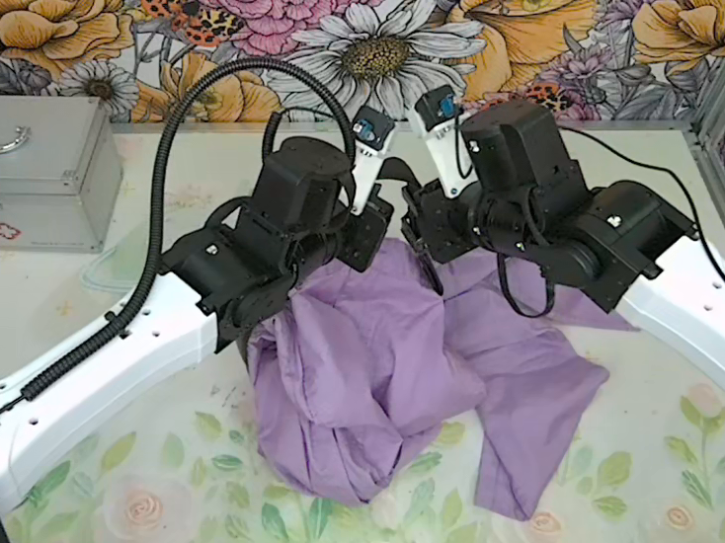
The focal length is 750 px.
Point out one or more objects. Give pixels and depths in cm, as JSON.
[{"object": "silver metal case", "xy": [6, 172], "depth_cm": 97.0}]
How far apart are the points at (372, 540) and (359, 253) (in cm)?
35.8
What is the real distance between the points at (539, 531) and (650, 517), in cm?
12.8
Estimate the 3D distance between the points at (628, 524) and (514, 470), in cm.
13.7
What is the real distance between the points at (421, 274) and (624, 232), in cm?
37.0
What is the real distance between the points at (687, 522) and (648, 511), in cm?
4.3
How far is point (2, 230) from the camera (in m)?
1.043
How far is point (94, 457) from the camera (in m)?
0.894
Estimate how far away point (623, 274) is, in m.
0.497
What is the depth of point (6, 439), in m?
0.440
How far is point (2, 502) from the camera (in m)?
0.440
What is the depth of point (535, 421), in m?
0.893
